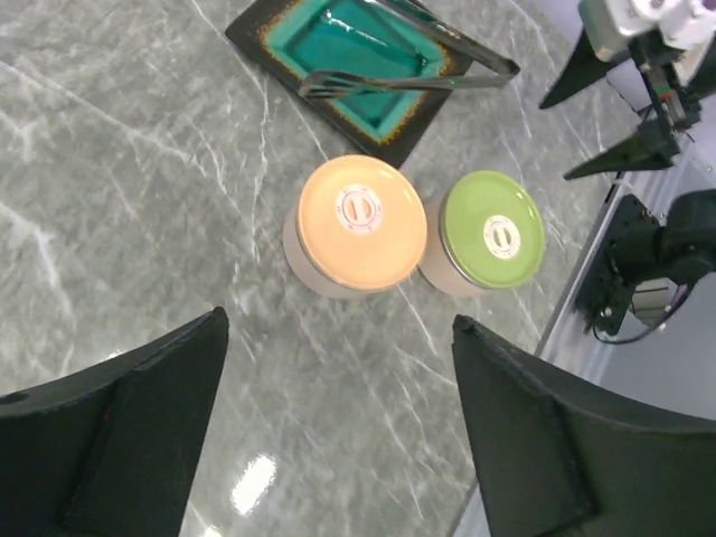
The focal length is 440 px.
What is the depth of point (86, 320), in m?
0.34
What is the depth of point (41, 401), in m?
0.07
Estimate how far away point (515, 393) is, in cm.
9.0
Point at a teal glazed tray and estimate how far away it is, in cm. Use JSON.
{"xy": [294, 38], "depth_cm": 43.7}
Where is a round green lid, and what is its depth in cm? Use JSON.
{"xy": [493, 229], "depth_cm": 41.5}
